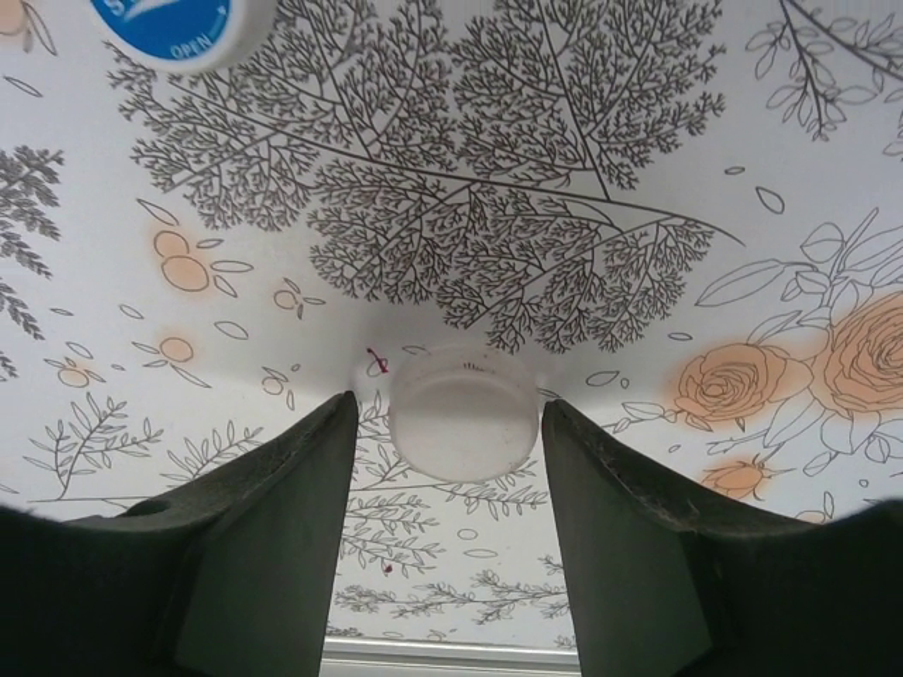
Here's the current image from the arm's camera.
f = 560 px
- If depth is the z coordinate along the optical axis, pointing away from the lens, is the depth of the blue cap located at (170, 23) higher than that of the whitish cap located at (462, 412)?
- no
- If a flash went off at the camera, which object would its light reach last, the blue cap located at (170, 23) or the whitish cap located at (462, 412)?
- the whitish cap
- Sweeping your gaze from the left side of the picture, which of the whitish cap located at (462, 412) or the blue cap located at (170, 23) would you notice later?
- the whitish cap
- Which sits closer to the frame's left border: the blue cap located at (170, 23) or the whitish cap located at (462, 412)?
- the blue cap
